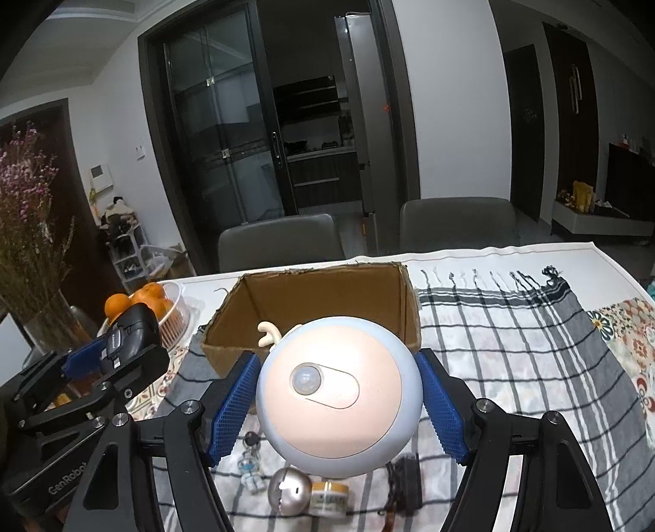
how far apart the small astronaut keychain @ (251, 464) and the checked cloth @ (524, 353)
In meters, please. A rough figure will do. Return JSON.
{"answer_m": 0.43}

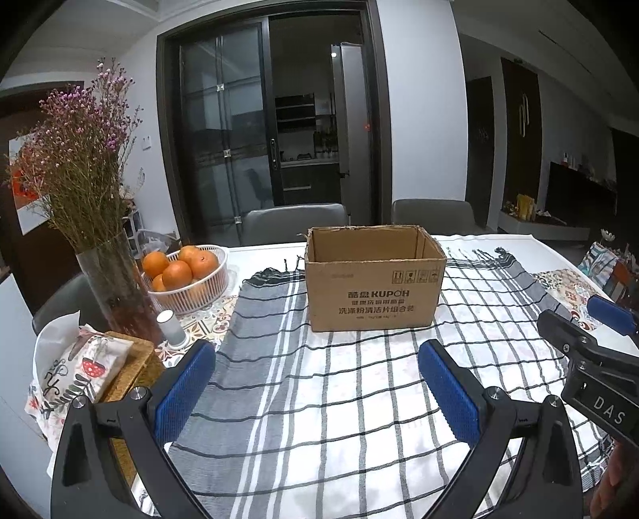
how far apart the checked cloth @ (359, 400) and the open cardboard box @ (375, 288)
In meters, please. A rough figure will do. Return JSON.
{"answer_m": 0.18}

